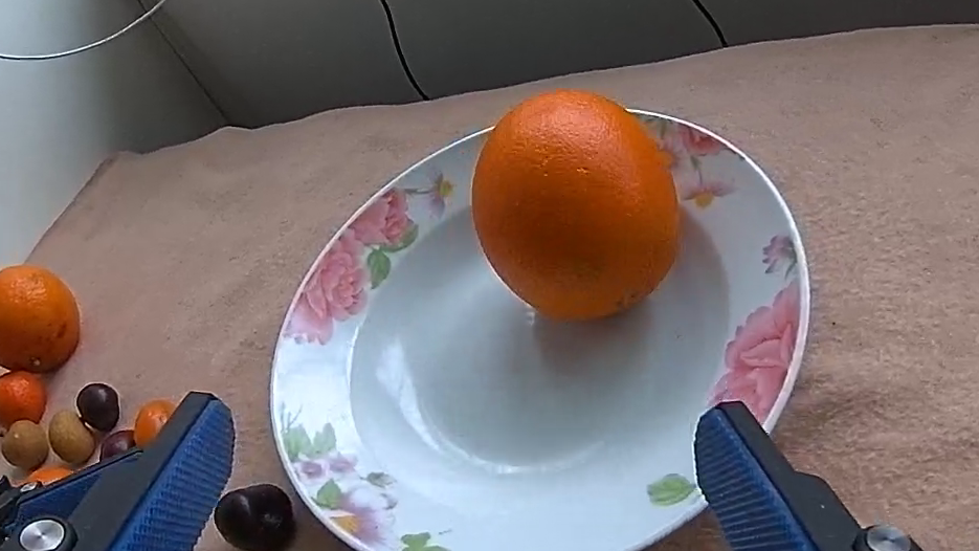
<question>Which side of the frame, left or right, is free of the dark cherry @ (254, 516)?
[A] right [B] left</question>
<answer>[A]</answer>
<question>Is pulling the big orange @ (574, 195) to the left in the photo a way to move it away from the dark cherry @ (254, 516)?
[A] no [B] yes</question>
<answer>[A]</answer>
